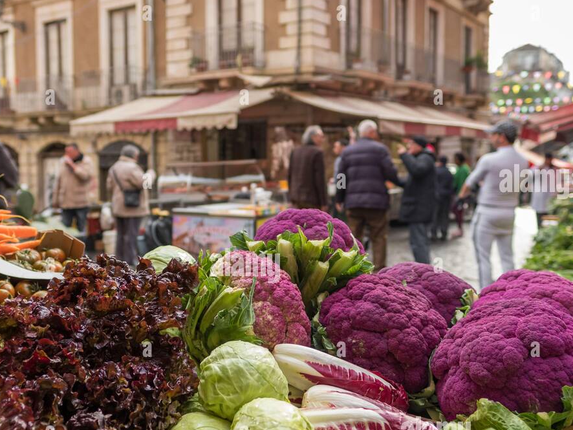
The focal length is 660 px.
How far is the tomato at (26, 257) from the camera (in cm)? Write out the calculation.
Opposite edges: (14, 256), (41, 256)
Actual size ≈ 14.4 cm
Size in the image = 41 - 14 = 27 px
Distance from the camera = focal length * actual size / size in the image = 660 * 14.4 / 27 = 352.0 cm
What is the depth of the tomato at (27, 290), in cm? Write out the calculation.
Opposite edges: (14, 287), (41, 289)
Actual size ≈ 12.8 cm
Size in the image = sqrt((41 - 14)^2 + (289 - 287)^2) = 27 px
Distance from the camera = focal length * actual size / size in the image = 660 * 12.8 / 27 = 312.9 cm
